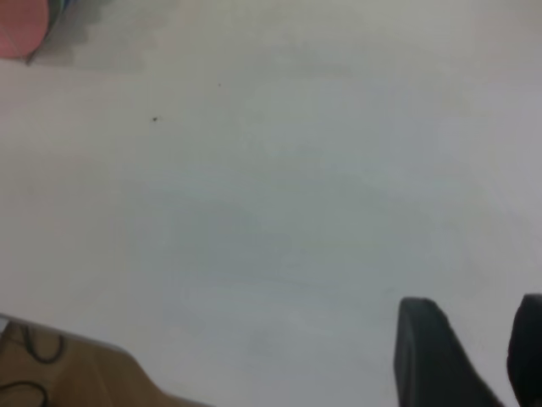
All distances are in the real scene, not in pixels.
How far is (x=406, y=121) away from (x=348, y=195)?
0.380 feet

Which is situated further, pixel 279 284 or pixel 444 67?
pixel 444 67

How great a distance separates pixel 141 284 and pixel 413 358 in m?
0.410

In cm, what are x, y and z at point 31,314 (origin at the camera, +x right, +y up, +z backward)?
(-21.2, -9.6, -47.0)

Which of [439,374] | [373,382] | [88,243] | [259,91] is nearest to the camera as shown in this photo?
[439,374]

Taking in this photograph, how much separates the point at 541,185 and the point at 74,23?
580 millimetres

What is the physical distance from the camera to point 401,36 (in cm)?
63.0

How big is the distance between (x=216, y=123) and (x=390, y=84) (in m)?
0.204

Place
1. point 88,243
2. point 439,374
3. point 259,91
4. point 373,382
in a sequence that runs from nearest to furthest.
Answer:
point 439,374 → point 373,382 → point 88,243 → point 259,91

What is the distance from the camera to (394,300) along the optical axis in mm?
459

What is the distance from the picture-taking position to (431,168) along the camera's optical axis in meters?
0.529

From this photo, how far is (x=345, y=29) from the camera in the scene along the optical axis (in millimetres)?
642

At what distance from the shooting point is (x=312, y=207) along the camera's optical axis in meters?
0.512

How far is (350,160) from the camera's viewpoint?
21.22 inches

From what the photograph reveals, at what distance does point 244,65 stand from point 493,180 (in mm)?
306

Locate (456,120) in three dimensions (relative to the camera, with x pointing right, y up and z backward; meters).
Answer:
(0.204, 0.094, -0.558)

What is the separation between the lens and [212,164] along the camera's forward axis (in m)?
0.544

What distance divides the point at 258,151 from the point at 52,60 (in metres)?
0.291

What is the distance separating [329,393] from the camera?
421 mm

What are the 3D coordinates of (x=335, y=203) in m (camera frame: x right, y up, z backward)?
(0.069, 0.004, -0.513)

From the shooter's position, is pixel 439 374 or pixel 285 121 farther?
pixel 285 121

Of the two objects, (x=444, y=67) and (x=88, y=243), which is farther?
(x=444, y=67)

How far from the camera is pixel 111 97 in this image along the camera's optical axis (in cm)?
59.8
